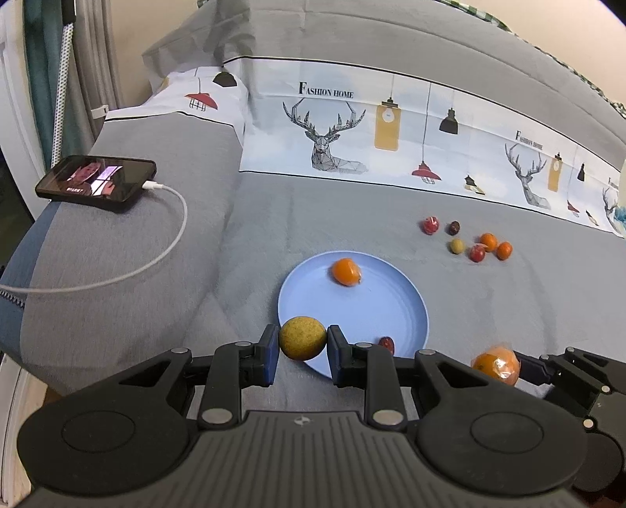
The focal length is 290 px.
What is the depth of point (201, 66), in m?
0.57
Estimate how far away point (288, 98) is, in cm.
59.0
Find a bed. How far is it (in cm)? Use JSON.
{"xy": [352, 203], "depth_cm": 54.3}
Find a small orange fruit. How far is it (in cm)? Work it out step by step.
Location: (345, 272)
Edges: (335, 261), (357, 284)
Size in the image = √((357 − 335)² + (284 − 261)²) = 32 px
Actual size ≈ 4.5 cm
Depth = focal length × actual size ÷ size in the image = 290 × 4.5 ÷ 32 = 40.8 cm
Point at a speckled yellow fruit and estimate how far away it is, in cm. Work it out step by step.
Location: (302, 337)
Edges: (303, 316), (303, 361)
Size in the image = 361 − 316 = 45 px
Actual size ≈ 2.2 cm
Depth = focal length × actual size ÷ size in the image = 290 × 2.2 ÷ 45 = 14.2 cm
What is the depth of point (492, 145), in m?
0.64
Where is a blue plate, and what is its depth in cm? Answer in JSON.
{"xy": [391, 309], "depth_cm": 39.1}
